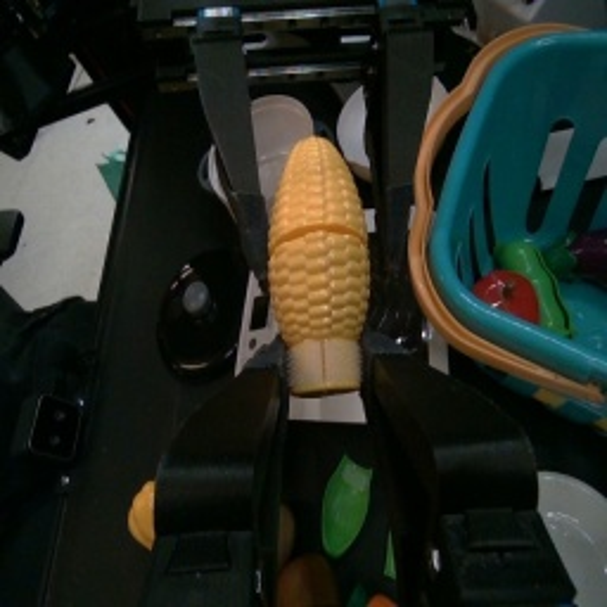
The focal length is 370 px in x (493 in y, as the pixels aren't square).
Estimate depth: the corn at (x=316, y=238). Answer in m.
Looks like 0.118 m.
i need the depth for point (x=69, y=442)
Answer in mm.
349 mm or so.
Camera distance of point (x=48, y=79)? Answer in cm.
Somewhere near 58.2 cm.
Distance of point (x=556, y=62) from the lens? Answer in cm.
24.1 cm.
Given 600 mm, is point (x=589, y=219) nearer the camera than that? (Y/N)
Y
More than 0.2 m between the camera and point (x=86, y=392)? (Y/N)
Y
